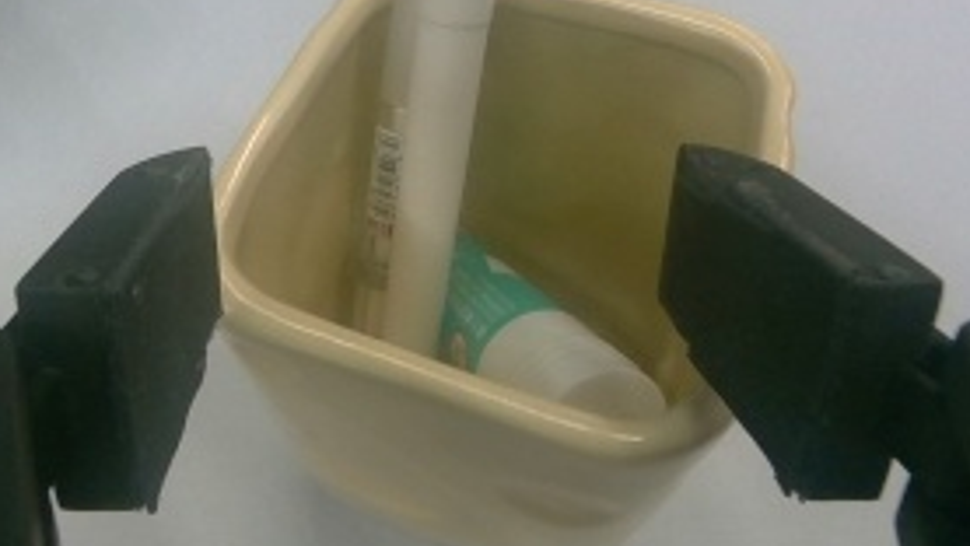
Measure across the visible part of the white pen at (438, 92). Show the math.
Physical size ≈ 1.3 cm
Edge pixels: (407, 89), (473, 97)
Apparent size = √((473 - 407)² + (97 - 89)²) = 66 px
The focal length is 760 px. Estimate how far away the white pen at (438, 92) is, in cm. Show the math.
Depth = focal length × physical size / apparent size = 760 × 1.3 / 66 = 15.0 cm
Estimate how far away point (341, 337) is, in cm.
10.4
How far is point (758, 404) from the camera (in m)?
0.083
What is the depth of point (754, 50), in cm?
12.6
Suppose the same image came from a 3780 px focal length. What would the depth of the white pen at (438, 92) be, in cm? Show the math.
Depth = focal length × physical size / apparent size = 3780 × 1.3 / 66 = 74.5 cm
